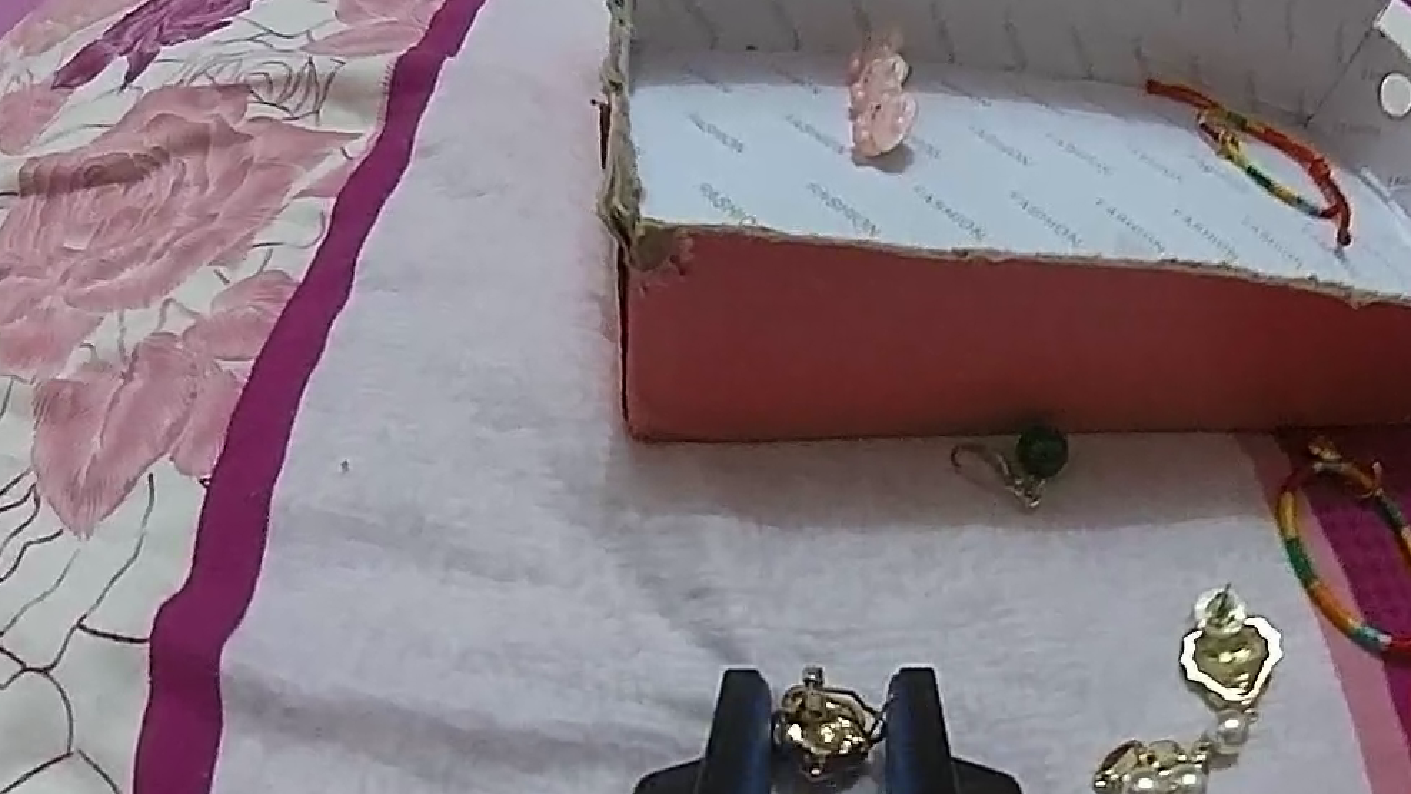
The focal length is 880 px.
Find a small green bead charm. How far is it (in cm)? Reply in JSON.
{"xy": [1030, 455], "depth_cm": 15.9}
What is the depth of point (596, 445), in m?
0.150
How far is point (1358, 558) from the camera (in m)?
0.160
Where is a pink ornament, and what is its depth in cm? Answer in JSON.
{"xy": [881, 100], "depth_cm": 21.7}
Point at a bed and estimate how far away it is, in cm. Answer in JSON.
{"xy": [495, 434], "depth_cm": 14.8}
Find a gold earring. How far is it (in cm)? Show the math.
Location: (831, 726)
Opposite edges: (796, 765), (851, 691)
Span in pixels = √((851 − 796)² + (765 − 691)²) = 92 px
Real span ≈ 1.3 cm
Distance from the camera = focal length × real span / span in pixels = 880 × 1.3 / 92 = 12.4 cm
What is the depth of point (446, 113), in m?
0.206
